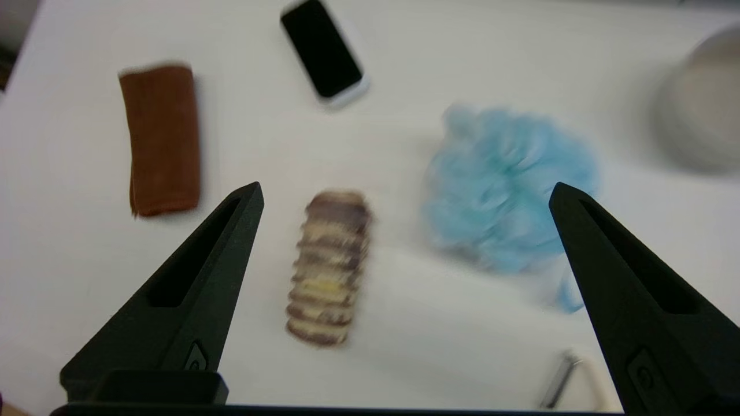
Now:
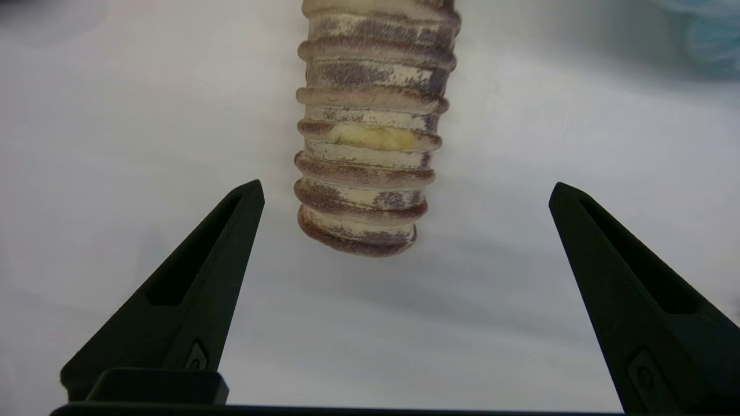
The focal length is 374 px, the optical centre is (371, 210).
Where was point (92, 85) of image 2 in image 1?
hidden
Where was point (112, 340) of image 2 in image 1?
on the gripper
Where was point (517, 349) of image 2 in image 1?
out of view
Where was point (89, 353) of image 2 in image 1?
on the gripper
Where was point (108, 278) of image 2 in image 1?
hidden
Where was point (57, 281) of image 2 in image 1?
hidden
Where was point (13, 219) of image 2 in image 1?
hidden
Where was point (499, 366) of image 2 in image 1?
out of view
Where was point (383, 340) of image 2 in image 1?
out of view
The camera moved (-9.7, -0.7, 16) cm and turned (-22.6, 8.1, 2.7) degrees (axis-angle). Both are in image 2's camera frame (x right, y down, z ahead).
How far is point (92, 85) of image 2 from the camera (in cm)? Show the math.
Match in image 1: hidden, so can't triangulate
Depth by eye ≈ 23.0 cm
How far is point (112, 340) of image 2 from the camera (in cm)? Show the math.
Match in image 1: it moves with the camera, so can't triangulate
Depth by eye ≈ 7.0 cm
